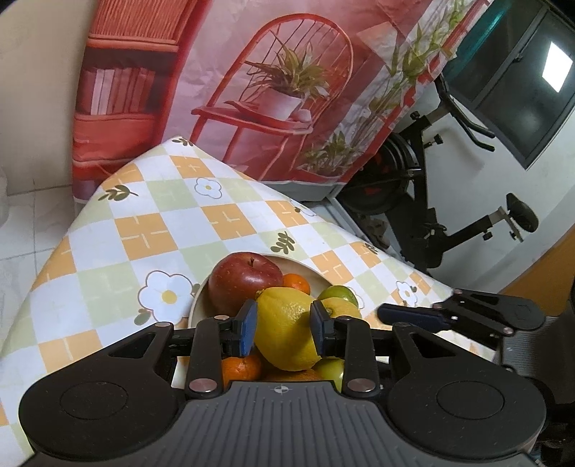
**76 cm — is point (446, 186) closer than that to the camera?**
no

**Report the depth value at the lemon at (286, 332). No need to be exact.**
The lemon at (286, 332) has a depth from the camera of 16 cm.

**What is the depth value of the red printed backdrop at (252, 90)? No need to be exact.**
Judging by eye, the red printed backdrop at (252, 90) is 61 cm from the camera.

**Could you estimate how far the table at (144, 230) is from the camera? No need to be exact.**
In this image, the depth of the table at (144, 230) is roughly 26 cm.

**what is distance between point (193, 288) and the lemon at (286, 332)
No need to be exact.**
The 3D distance between point (193, 288) and the lemon at (286, 332) comes to 12 cm.

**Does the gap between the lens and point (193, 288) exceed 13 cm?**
yes

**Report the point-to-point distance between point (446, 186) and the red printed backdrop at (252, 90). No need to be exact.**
Between point (446, 186) and the red printed backdrop at (252, 90), the distance is 127 cm.

